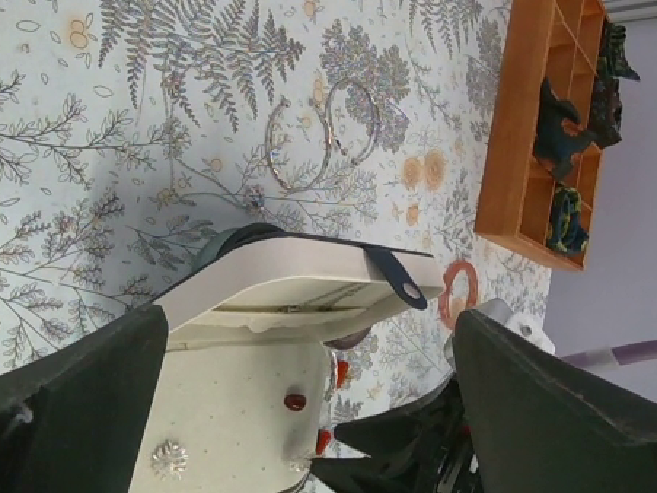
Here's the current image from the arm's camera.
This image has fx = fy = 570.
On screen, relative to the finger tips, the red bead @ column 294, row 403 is lower.
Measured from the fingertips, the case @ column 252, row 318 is 0.179 metres away.
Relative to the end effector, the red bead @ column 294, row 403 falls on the left.
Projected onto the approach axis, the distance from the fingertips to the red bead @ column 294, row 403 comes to 0.079 metres.
